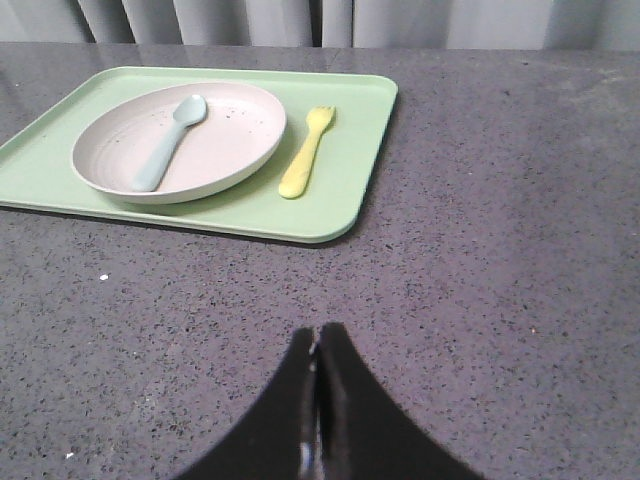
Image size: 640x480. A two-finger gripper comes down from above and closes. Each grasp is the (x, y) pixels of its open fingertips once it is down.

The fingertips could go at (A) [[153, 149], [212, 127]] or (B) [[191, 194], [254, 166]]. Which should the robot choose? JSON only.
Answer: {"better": "A", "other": "slips"}

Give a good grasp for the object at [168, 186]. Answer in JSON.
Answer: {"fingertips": [[153, 139], [211, 131]]}

